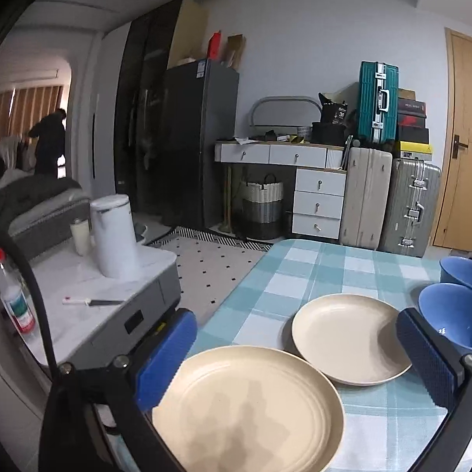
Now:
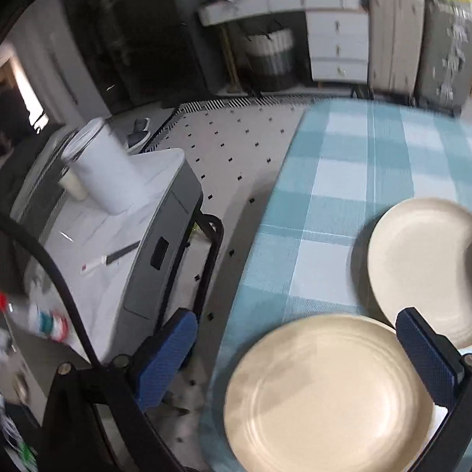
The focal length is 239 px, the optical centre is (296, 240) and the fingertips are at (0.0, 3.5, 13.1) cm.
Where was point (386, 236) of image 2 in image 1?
[311, 315]
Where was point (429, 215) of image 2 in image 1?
[350, 306]
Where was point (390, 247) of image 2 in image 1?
[314, 322]
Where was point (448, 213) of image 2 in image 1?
[366, 305]
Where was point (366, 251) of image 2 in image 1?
[292, 322]
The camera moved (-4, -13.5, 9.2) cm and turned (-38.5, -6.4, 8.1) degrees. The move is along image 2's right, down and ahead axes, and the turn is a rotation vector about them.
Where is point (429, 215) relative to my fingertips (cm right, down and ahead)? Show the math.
In image 1: (350, 306)
Lens distortion: too large to triangulate
Depth by eye ~ 27.6 cm
Right of the camera ~ 17.4 cm
Down from the camera ~ -3.2 cm
From the fingertips = (right, down, depth) - fingertips = (17.4, -3.2, 27.6) - (0.0, 3.5, 13.1) = (17.4, -6.7, 14.5) cm
Between the fingers? no
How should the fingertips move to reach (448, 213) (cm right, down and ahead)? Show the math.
In image 1: (366, 305)
Lens distortion: too large to triangulate
Depth by eye ~ 27.0 cm
Right of the camera ~ 20.2 cm
Down from the camera ~ -3.6 cm
From the fingertips = (right, down, depth) - fingertips = (20.2, -3.6, 27.0) - (0.0, 3.5, 13.1) = (20.2, -7.1, 13.9) cm
Between the fingers? no
